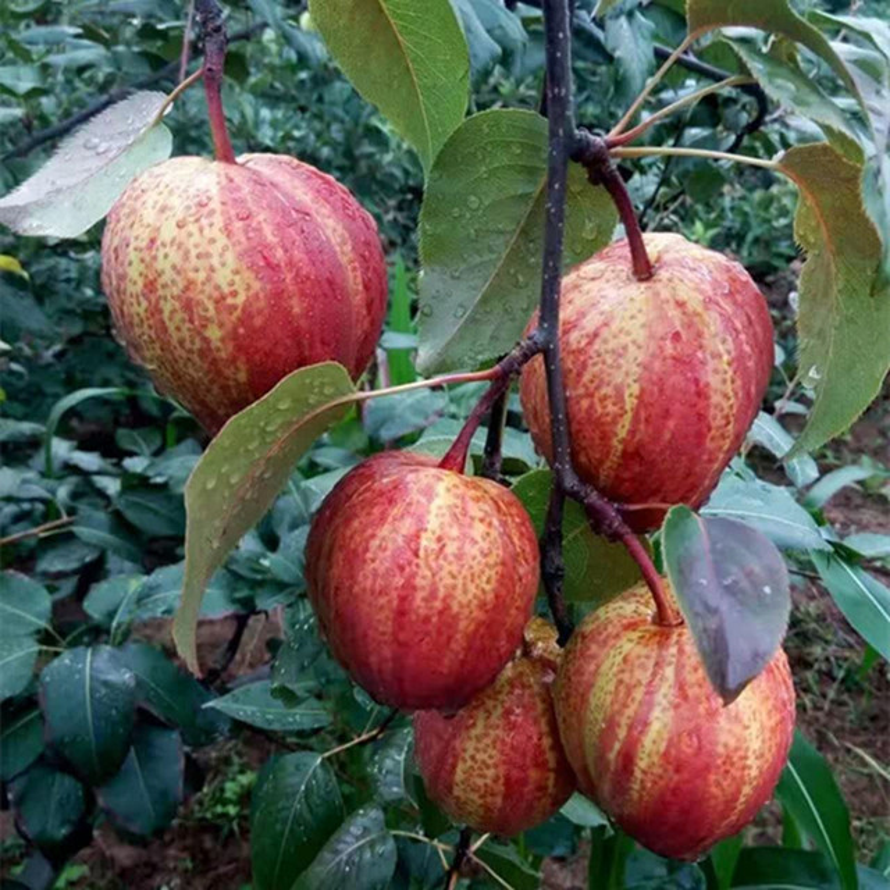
The green leaf @ [251, 476] and the red and yellow striped pear @ [657, 373]: distance? In m, please. Format: JSON Answer: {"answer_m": 0.122}
How far is the pear cluster @ [470, 533] from the purple tinged leaf @ [727, 594]? In m, please. Format: JSON Answer: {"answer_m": 0.073}
Find the distance between the purple tinged leaf @ [727, 594] and the camera. In m, please. Format: JSON Answer: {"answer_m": 0.440}
Work out how far the pear cluster @ [470, 533] is from the camera's viewpoint. In m, please. Format: JSON Answer: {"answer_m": 0.463}
Looking at this photo, what's the depth of the green leaf @ [251, 476]? In m, please. Format: JSON Answer: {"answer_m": 0.458}
distance from camera to the red and yellow striped pear @ [657, 373]? In m, please. Format: JSON Answer: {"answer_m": 0.486}
Camera-to-pear stem @ [618, 193] range? In m, please. Format: JSON Answer: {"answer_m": 0.493}
Estimate the distance that separates the surface at [371, 556] and the pear stem @ [618, 193]. In m, please. Format: JSON Answer: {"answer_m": 0.130}
